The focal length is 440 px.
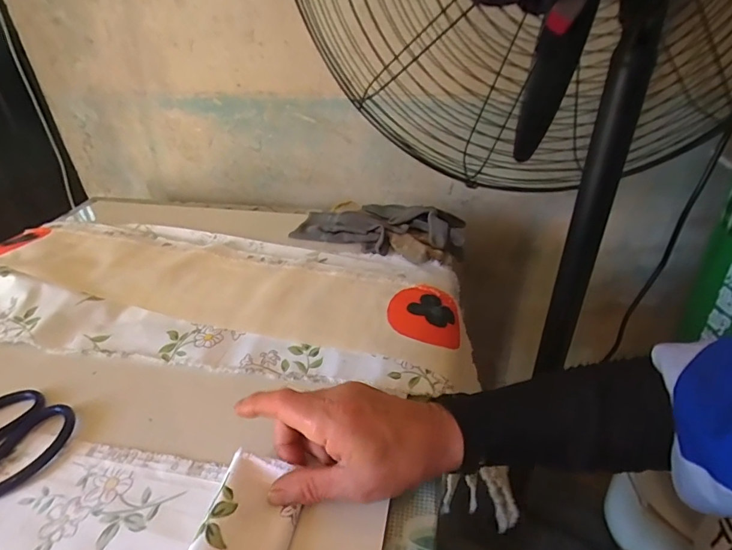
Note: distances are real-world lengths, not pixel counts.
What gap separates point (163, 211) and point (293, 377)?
490 mm

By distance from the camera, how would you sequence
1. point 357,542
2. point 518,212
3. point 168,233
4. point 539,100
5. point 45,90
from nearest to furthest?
point 357,542
point 539,100
point 168,233
point 518,212
point 45,90

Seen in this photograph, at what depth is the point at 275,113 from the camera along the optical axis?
2.579 feet

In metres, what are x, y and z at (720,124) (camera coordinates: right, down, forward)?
(0.424, -0.180, 0.527)

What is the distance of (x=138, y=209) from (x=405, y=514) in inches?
26.68

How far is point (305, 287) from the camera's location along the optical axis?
1.730ft

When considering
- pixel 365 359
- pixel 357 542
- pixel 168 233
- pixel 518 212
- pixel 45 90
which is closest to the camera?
pixel 357 542

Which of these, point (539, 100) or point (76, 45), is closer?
point (539, 100)

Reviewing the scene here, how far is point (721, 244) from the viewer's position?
1.832 ft

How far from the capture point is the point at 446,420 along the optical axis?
315 mm

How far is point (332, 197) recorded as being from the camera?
2.741ft

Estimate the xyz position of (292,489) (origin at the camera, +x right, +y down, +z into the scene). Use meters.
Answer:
(-0.051, 0.147, 0.303)

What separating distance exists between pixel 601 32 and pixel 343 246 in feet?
1.274

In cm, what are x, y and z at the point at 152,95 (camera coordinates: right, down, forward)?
(-39.5, -33.2, 81.4)

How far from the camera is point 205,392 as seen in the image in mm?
409

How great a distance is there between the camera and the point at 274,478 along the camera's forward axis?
0.322 metres

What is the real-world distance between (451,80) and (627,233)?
0.406 metres

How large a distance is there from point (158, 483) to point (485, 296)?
692 mm

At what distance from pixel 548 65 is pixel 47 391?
0.566 m

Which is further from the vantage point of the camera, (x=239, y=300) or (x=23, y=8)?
(x=23, y=8)

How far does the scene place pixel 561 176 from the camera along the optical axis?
596 mm

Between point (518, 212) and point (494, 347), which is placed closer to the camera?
point (518, 212)

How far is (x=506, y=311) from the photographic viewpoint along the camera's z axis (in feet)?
2.935
